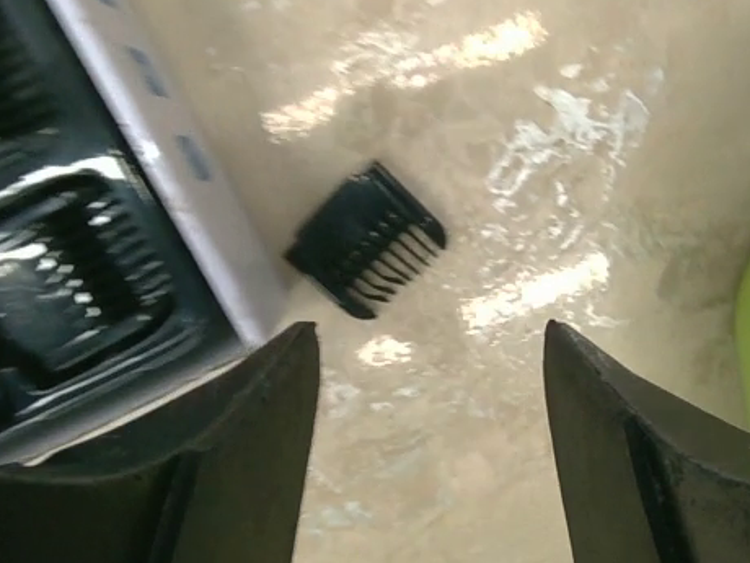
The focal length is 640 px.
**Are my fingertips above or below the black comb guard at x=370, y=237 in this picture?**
Below

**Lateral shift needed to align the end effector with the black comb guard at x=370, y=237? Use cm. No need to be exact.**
Left 2cm

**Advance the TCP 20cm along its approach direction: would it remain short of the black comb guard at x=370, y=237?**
No

